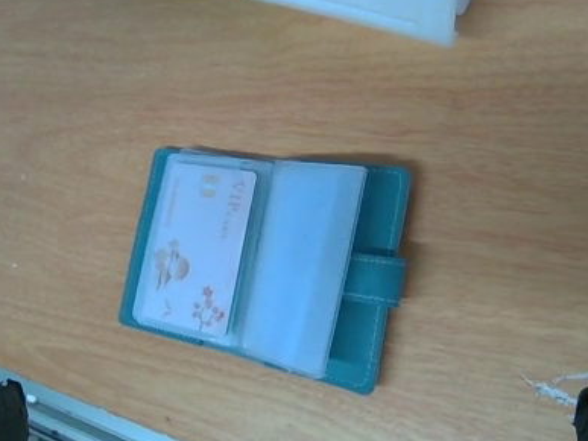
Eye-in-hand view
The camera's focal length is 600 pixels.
Q: Please report the distance between the lens and the spot at [157, 133].
Options: 36 cm | 17 cm | 8 cm
A: 36 cm
Q: Please report the distance between the lens and the spot at [85, 190].
Options: 38 cm | 83 cm
A: 38 cm
Q: Please report the distance between the lens and the spot at [445, 126].
Options: 7 cm | 14 cm | 28 cm | 3 cm
A: 28 cm
Q: Please report the distance between the lens and the spot at [532, 374].
Options: 9 cm | 15 cm | 5 cm | 25 cm
A: 25 cm
Q: Please report the distance between the lens and the spot at [26, 250].
Options: 18 cm | 40 cm
A: 40 cm
Q: Please report the distance between the lens and the spot at [526, 323].
Options: 53 cm | 25 cm
A: 25 cm
Q: Judging from the image, how far is the spot at [445, 126] from the spot at [532, 374]?
Options: 12 cm | 7 cm
A: 12 cm
Q: Distance of the spot at [242, 15] from the lens?
Options: 35 cm | 18 cm | 9 cm | 5 cm
A: 35 cm
